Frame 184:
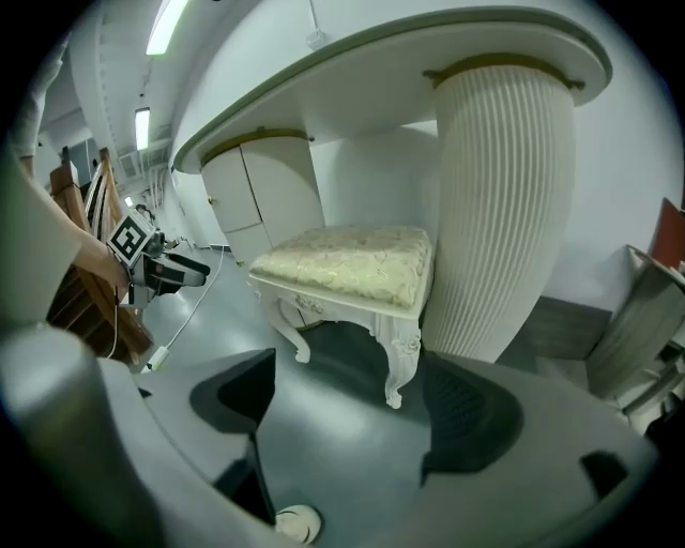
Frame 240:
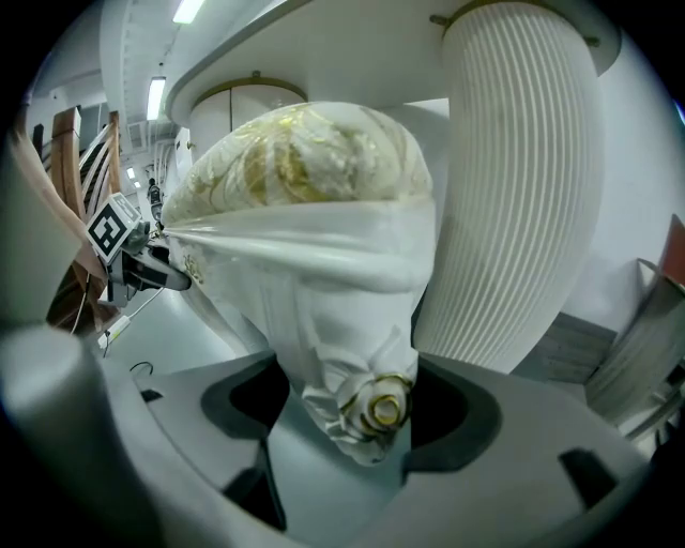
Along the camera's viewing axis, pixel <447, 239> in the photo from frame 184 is 11.8 inches out.
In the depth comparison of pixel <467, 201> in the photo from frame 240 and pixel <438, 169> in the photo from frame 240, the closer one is pixel <467, 201> in the photo from frame 240.
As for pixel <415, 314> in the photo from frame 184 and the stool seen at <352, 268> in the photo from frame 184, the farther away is the stool seen at <352, 268> in the photo from frame 184.
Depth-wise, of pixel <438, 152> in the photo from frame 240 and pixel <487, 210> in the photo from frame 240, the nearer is pixel <487, 210> in the photo from frame 240.
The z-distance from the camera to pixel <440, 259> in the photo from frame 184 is 13.2 inches.
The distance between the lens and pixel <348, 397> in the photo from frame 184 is 16.8 inches.
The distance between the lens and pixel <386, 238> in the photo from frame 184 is 12.0 inches.
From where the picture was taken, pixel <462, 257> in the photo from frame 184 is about 10.7 inches away.
